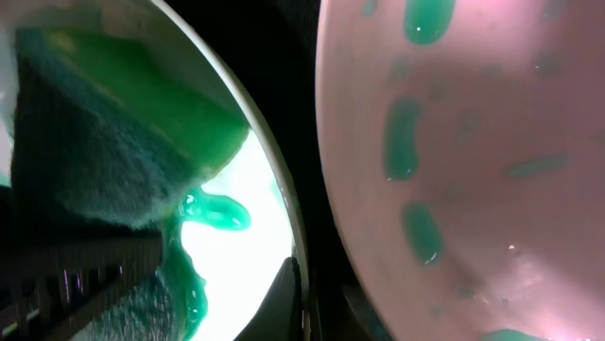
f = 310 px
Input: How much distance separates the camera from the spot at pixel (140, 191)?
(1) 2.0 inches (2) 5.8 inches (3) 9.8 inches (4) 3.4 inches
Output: (4) 3.4 inches
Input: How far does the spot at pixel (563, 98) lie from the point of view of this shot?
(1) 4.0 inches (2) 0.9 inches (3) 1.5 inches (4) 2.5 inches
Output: (4) 2.5 inches
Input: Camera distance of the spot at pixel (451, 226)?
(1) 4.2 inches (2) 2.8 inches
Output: (2) 2.8 inches
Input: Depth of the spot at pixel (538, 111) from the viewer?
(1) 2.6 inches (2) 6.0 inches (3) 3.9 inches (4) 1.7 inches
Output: (1) 2.6 inches
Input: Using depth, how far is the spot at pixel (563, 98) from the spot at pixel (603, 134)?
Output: 0.4 inches
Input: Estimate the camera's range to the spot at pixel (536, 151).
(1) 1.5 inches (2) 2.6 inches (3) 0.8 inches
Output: (2) 2.6 inches
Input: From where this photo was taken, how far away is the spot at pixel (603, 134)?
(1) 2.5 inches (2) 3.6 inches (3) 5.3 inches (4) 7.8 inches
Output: (1) 2.5 inches
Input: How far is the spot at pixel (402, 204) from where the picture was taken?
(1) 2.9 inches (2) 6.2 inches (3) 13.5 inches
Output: (1) 2.9 inches
